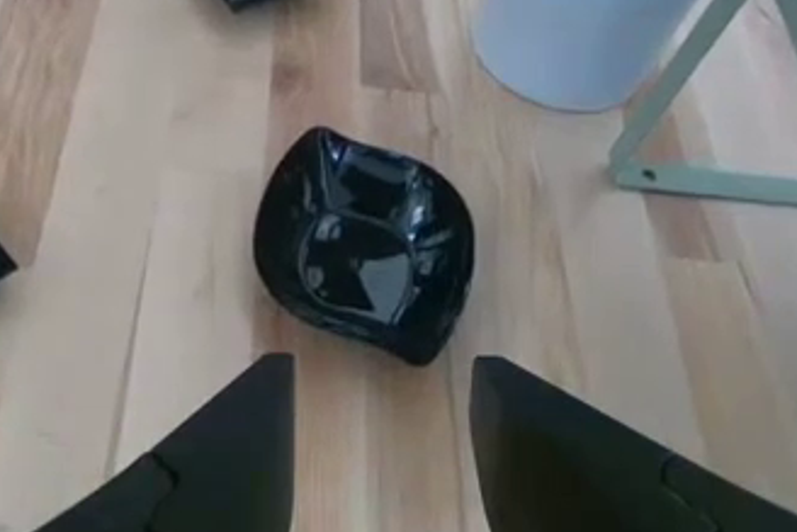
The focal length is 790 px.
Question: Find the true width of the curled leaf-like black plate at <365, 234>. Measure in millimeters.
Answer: Looks like 86 millimeters.

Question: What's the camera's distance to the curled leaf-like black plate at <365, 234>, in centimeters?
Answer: The curled leaf-like black plate at <365, 234> sits about 31.3 centimeters away.

